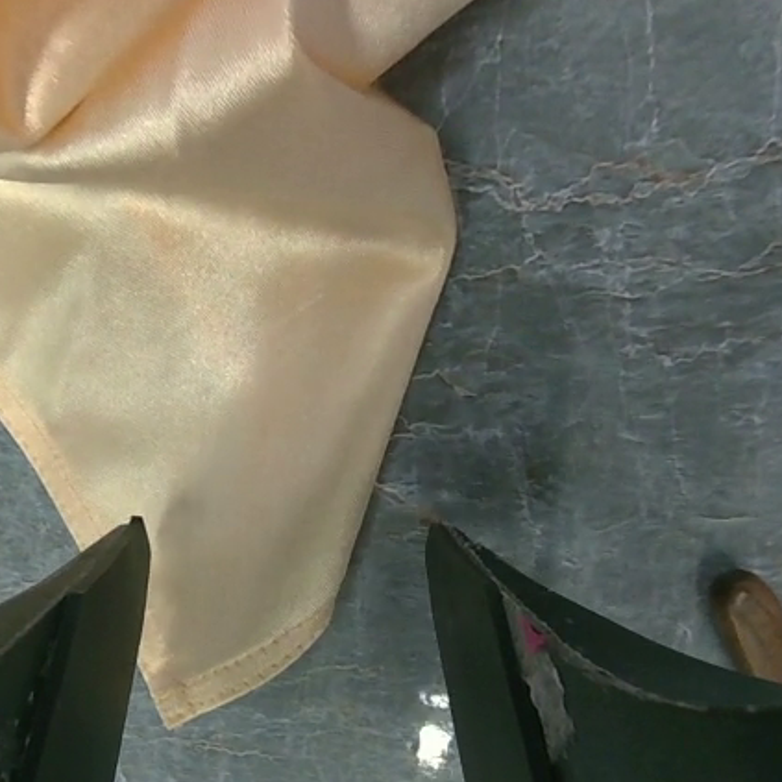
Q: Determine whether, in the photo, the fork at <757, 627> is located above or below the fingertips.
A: below
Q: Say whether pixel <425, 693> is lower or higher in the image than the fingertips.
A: lower
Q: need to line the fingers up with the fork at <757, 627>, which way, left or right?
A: right
